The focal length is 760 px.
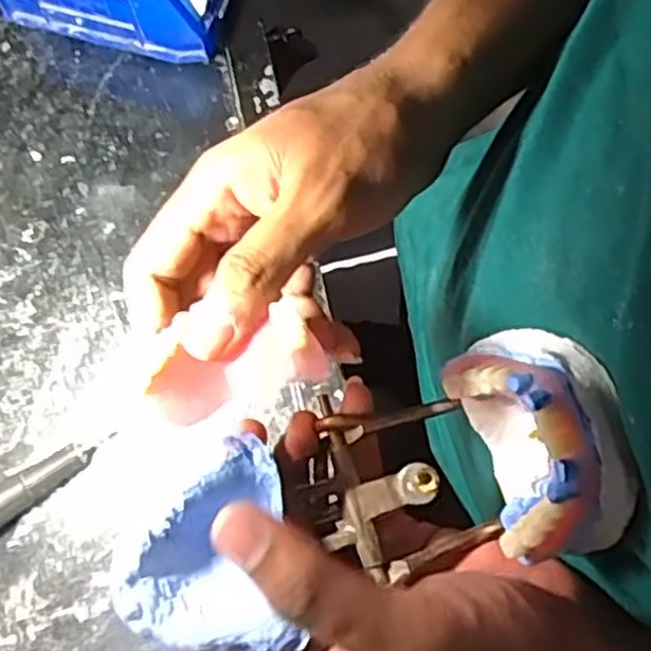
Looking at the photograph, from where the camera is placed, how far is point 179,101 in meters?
0.549

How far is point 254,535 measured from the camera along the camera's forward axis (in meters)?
0.228

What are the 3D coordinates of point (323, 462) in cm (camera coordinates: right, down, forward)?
(-0.1, 4.8, 29.0)

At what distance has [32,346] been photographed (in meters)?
0.509

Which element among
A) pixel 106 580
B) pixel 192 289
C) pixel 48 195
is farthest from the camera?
pixel 48 195

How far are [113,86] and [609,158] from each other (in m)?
0.429

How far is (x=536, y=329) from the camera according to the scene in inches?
9.98

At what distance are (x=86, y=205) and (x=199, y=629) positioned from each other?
360mm

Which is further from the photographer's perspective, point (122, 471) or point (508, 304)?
point (122, 471)

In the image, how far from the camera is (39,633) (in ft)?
1.559

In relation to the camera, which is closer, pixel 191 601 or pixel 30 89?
pixel 191 601

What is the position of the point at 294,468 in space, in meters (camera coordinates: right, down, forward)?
(-0.011, 0.051, 0.292)

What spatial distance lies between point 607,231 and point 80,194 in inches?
16.10

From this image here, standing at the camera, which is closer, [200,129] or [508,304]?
[508,304]

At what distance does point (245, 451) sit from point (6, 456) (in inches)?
11.76

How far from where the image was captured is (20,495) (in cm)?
47.4

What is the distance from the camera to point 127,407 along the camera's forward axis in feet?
1.650

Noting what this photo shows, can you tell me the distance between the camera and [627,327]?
20.4 cm

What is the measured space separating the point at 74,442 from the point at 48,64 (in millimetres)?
279

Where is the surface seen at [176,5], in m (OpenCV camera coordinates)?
(-0.100, -0.212, 0.478)

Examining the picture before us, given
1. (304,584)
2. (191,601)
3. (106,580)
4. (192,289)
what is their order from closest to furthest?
(304,584) < (191,601) < (192,289) < (106,580)

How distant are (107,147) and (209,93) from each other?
0.277ft

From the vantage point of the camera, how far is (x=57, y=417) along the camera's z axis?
500 millimetres
